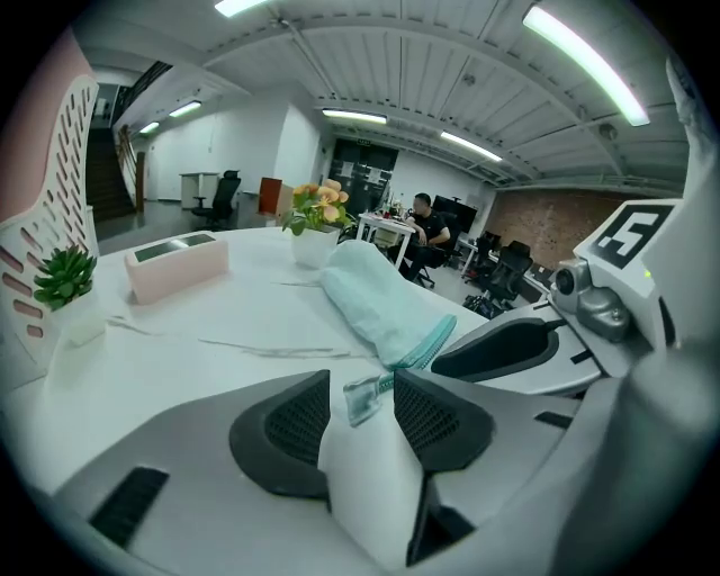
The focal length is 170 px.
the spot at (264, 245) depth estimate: 0.33 meters
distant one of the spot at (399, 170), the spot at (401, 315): the spot at (399, 170)
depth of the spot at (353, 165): 4.18 meters
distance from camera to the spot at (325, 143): 3.62 meters
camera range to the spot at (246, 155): 2.23 meters
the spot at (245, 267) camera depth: 0.24 meters
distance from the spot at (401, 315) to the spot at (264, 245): 0.31 meters
